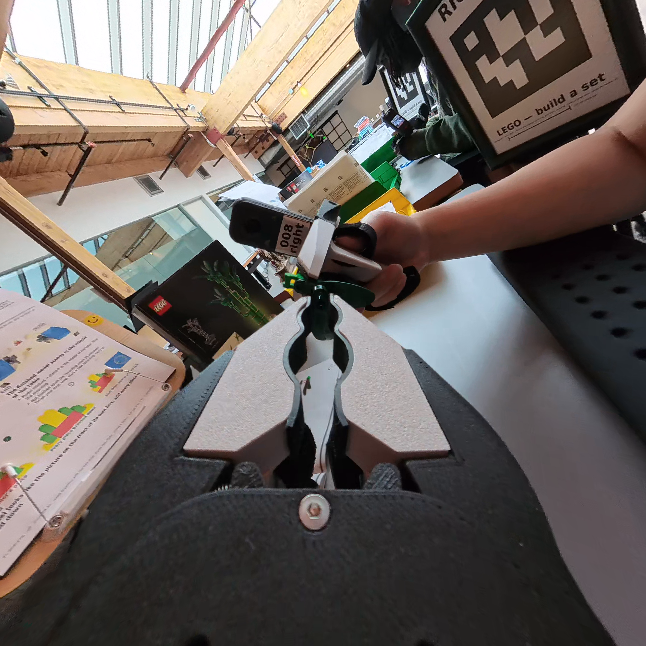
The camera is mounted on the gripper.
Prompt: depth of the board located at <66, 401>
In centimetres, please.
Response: 38.4 centimetres, roughly.

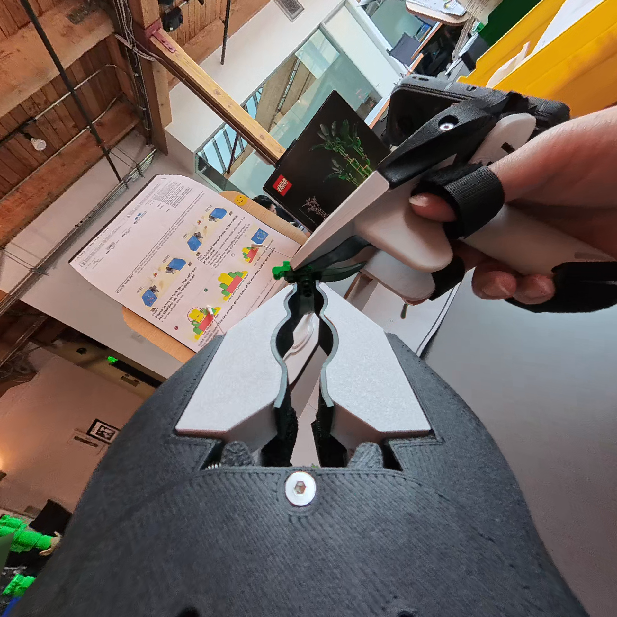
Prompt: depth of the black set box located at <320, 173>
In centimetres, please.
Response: 44.7 centimetres, roughly.

